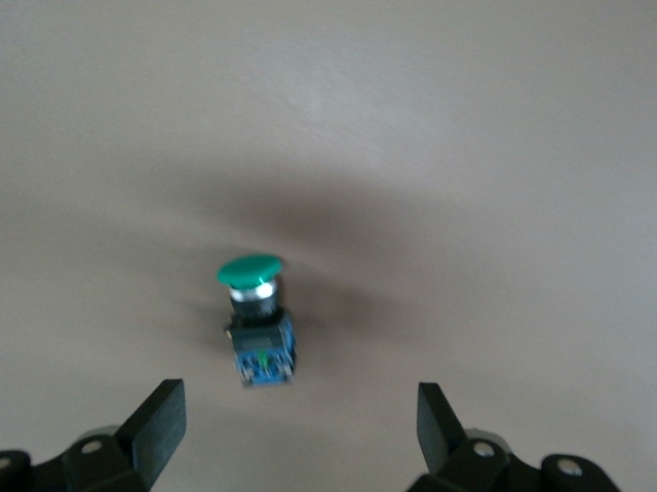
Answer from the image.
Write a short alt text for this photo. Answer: A push button switch with a green cap and a blue base lies on a plain pale surface in front of a black robot gripper.
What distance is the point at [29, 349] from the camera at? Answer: 27.8 centimeters
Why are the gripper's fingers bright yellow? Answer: They aren't yellow; they're black.
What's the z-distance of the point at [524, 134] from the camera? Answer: 24.1 centimeters
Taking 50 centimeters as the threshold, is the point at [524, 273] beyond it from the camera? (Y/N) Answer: N
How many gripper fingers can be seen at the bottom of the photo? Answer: Two gripper fingers can be seen.
